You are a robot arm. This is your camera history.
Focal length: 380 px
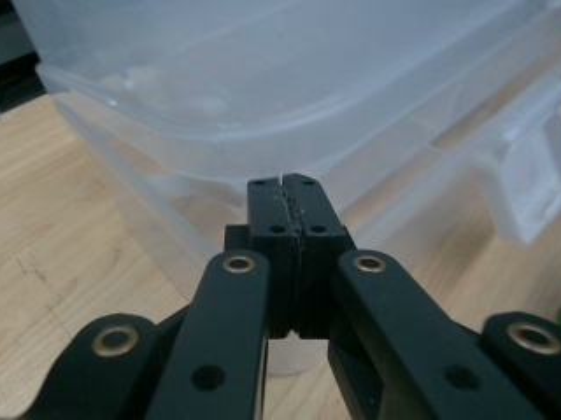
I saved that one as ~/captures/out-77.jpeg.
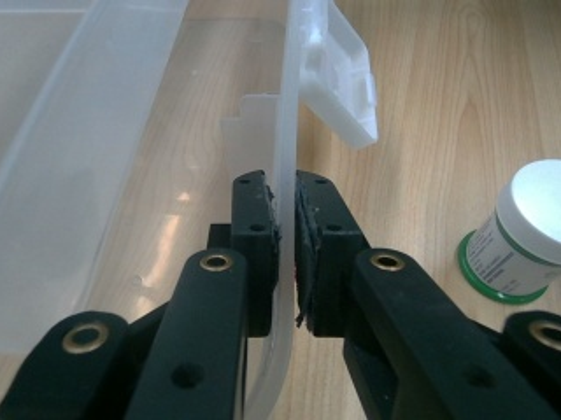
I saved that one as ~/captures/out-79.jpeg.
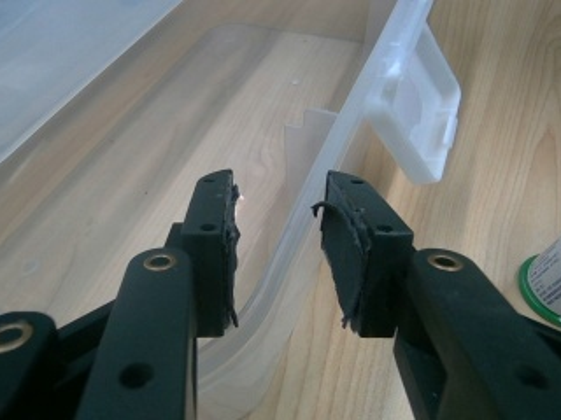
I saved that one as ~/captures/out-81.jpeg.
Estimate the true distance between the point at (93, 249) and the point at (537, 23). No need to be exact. Approx. 0.39 m
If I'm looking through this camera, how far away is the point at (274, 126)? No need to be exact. Approx. 0.27 m
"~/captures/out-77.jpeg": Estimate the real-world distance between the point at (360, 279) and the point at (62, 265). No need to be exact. Approx. 0.23 m
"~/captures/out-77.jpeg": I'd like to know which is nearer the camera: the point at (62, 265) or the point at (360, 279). The point at (360, 279)
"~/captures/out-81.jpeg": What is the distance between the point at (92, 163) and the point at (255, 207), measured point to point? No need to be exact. Approx. 0.12 m
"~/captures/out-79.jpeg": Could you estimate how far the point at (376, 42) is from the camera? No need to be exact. Approx. 0.29 m
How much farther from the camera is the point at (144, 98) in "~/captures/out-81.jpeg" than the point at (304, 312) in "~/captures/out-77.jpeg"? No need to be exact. 0.20 m
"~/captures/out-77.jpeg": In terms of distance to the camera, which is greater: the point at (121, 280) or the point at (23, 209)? The point at (23, 209)
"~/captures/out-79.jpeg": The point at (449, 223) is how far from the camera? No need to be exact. Approx. 0.20 m
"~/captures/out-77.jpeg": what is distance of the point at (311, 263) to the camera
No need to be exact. Approx. 0.09 m
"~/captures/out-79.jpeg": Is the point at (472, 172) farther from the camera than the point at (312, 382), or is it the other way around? The point at (472, 172)
